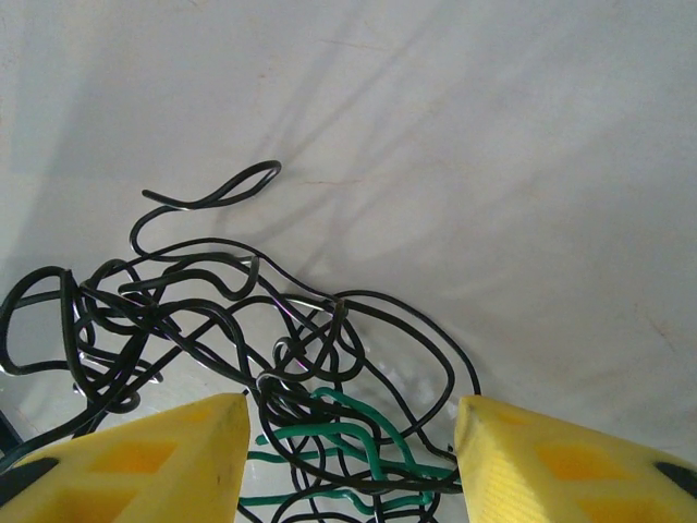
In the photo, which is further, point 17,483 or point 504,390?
point 504,390

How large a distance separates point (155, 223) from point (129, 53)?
0.267 ft

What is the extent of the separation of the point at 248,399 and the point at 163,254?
3.07 inches

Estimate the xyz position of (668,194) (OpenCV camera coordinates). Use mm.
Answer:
(74, -15, 98)

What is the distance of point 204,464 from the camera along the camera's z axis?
68 mm

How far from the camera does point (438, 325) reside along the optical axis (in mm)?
130

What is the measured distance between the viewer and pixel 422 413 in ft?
0.44

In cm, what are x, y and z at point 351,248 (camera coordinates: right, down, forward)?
(0.2, -0.4, 14.4)

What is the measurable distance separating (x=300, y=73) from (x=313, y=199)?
0.146 ft

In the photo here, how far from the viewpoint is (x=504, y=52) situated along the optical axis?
114 mm

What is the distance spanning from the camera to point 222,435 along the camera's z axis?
0.253 feet

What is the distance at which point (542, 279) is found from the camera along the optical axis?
0.371 feet

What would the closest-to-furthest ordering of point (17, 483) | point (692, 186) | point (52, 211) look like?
point (17, 483) < point (692, 186) < point (52, 211)

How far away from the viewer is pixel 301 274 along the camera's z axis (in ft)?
0.51

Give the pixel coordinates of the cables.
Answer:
(219, 293)

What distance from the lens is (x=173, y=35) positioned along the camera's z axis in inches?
7.19

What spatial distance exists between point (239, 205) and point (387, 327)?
0.254 feet

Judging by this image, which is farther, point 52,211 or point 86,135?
point 52,211
